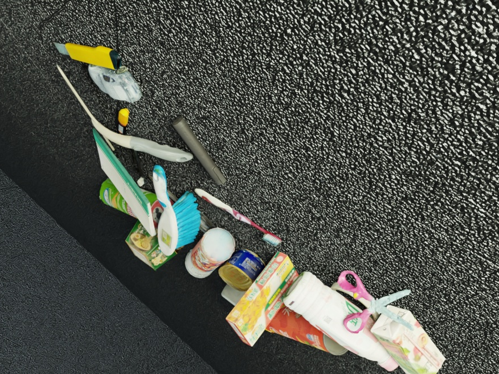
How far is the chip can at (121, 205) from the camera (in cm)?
121.2
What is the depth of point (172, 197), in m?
1.094
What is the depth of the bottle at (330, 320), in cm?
83.5
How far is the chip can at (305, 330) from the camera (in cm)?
103.8
